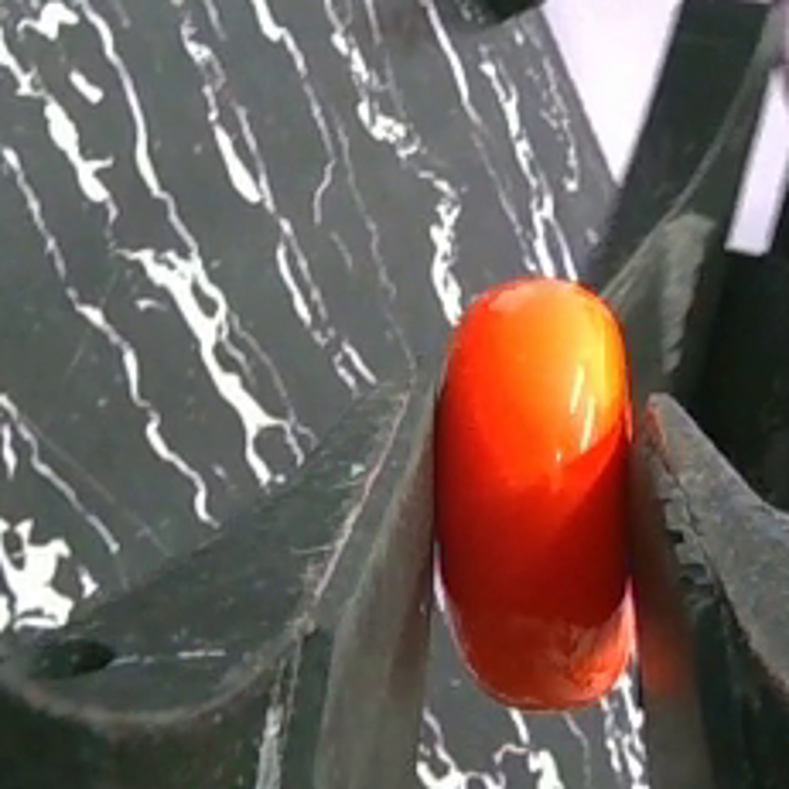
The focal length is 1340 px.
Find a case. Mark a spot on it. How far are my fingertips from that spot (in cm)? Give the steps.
Where the fingertips would meet: pixel (529, 422), depth ≈ 14.9 cm
Case: pixel (531, 551), depth ≈ 13.4 cm
Ahead = object depth − fingertip depth = 13.4 − 14.9 = -1.5 cm
Right of the fingertips ≈ 0.0 cm
Down from the fingertips ≈ 1.1 cm
Total distance = √(ahead² + right² + down²) = √((-1.5)² + 0.0² + 1.1²) = 1.9 cm
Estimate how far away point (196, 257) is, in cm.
39.1
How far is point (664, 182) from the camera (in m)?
0.255
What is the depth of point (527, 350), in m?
0.142
